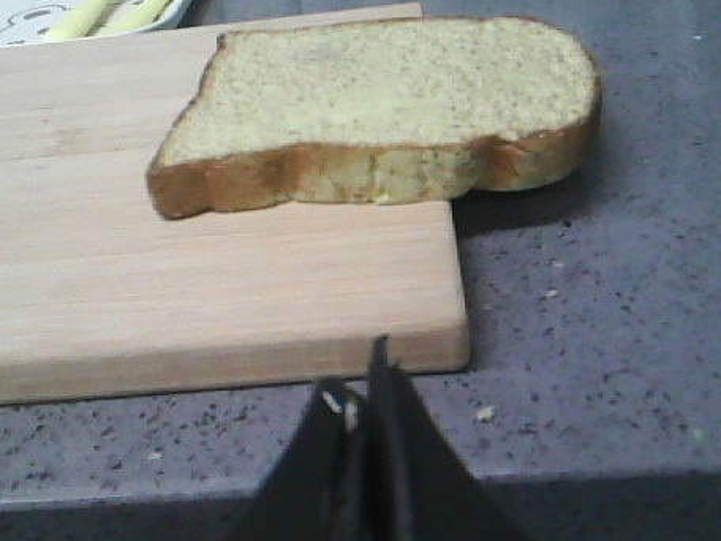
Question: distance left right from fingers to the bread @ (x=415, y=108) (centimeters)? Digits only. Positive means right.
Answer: 1.7

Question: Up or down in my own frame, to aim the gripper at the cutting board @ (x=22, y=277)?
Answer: down

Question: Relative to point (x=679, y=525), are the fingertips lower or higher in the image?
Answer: higher

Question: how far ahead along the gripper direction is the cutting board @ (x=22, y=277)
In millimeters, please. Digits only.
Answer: 109

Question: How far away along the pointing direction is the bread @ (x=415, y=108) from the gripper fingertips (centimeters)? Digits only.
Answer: 15.3

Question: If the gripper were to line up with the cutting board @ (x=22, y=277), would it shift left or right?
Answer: left

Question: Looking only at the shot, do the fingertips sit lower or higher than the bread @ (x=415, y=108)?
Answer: lower

